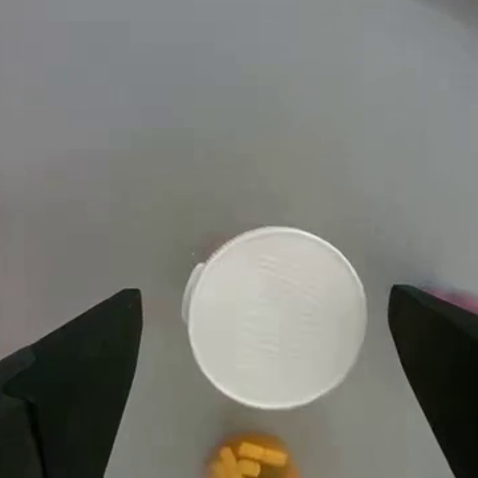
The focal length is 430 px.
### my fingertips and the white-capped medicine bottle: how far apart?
0.2cm

